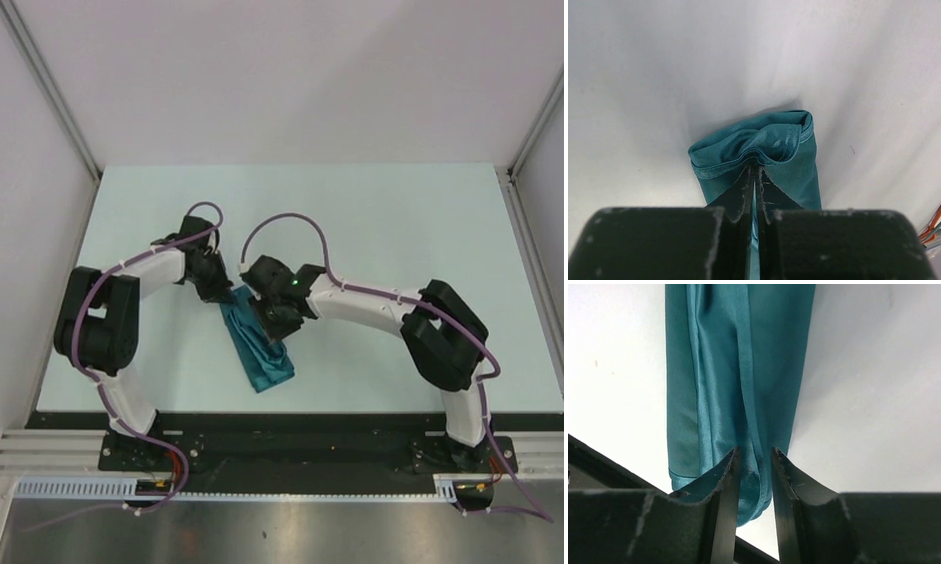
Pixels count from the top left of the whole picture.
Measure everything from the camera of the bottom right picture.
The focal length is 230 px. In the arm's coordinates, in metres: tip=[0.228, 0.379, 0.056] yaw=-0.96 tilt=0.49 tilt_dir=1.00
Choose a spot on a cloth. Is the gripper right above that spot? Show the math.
Cloth: pixel (737, 371)
Going straight down, the gripper lands at: (759, 438)
Error right in the image ≈ -0.017 m
Error up in the image ≈ 0.045 m
Image right, in the arm's axes = (cos(yaw), sin(yaw)) = (cos(-0.96), sin(-0.96)) = (0.574, -0.819)
Image up, in the arm's axes = (-sin(yaw), cos(yaw)) = (0.819, 0.574)
Move = error right × image right + error up × image up = -0.017 × (0.574, -0.819) + 0.045 × (0.819, 0.574) = (0.027, 0.040) m
Target = tip + move = (0.228, 0.379) + (0.027, 0.040) = (0.255, 0.419) m
Distance to move = √(0.027² + 0.040²) = 0.048 m
Lined up (within 0.02 m)? 0.048 ≥ 0.02, so no
